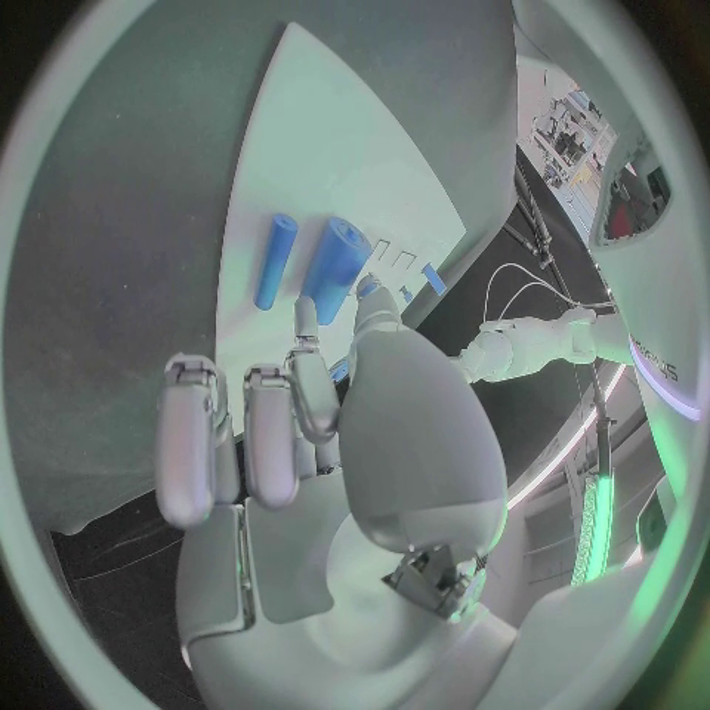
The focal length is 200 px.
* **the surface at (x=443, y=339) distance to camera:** 74.9 cm
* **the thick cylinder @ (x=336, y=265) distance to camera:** 11.9 cm
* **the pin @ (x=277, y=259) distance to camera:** 10.3 cm
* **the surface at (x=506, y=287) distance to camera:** 57.8 cm
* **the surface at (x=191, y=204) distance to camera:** 6.4 cm
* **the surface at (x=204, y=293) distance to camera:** 10.3 cm
